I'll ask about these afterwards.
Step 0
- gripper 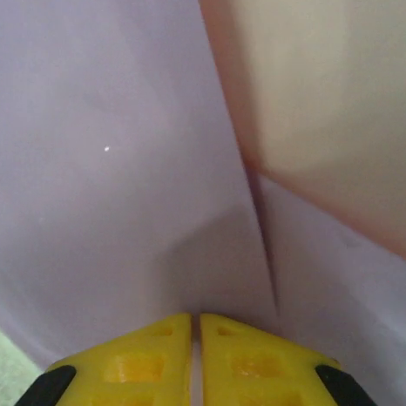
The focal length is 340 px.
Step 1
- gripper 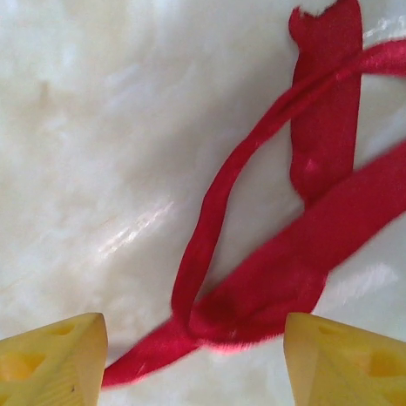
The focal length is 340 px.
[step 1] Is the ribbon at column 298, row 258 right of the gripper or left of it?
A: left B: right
B

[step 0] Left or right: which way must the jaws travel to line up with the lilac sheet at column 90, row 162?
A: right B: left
B

